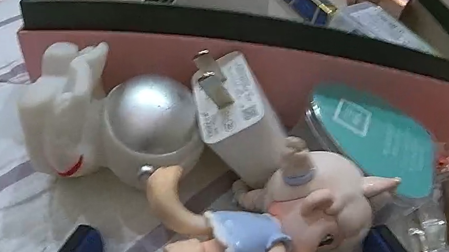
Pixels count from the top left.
Rotate the picture so its left edge becomes the top. Is the silver ball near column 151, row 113 now above or below the white charger?
[A] below
[B] above
B

Which edge should a side-to-side scan start from, left or right, if the silver ball is meant to come ahead of the white charger?
[A] right
[B] left
B

